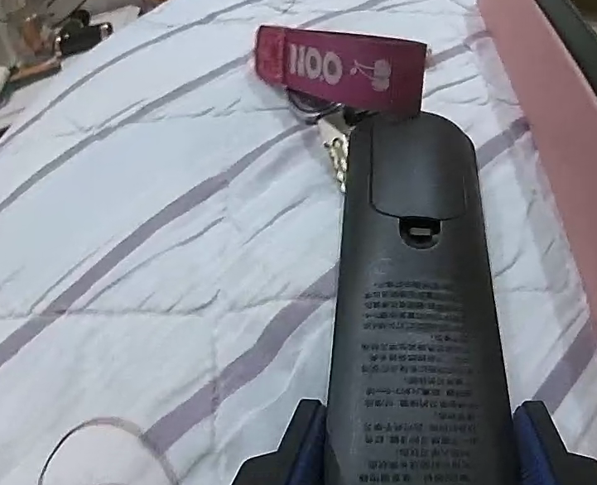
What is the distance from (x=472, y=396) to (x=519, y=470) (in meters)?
0.02

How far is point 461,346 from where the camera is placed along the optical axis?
114 mm

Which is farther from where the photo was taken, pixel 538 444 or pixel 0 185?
pixel 0 185

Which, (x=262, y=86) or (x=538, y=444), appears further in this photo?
(x=262, y=86)

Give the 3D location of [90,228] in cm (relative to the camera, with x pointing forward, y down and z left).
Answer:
(17.5, -0.6, 7.6)

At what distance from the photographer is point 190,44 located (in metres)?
0.27

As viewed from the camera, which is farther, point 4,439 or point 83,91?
point 83,91

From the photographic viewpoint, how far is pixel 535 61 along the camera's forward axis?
17.8cm

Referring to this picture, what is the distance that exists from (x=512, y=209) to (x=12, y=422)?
6.89 inches

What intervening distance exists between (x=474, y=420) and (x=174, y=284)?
96mm

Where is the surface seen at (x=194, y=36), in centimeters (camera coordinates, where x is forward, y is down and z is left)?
(27.1, -11.6, 6.4)

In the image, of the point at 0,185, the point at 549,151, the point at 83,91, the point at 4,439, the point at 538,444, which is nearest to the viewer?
the point at 538,444

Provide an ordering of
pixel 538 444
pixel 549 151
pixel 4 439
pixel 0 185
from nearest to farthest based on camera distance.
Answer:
pixel 538 444 → pixel 4 439 → pixel 549 151 → pixel 0 185

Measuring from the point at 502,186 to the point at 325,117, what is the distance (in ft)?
0.25

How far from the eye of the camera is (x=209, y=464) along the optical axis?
11.5cm

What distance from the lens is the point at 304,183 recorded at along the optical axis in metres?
0.18

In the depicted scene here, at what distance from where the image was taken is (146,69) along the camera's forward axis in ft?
0.82

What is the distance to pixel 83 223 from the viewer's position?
0.583 ft

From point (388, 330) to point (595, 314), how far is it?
0.07 metres

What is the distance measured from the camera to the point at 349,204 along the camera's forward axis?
0.15 metres

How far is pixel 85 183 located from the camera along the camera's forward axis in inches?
7.63

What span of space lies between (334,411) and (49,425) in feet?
0.27

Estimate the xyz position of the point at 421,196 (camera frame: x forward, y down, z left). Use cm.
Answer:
(14.4, -1.3, -3.5)
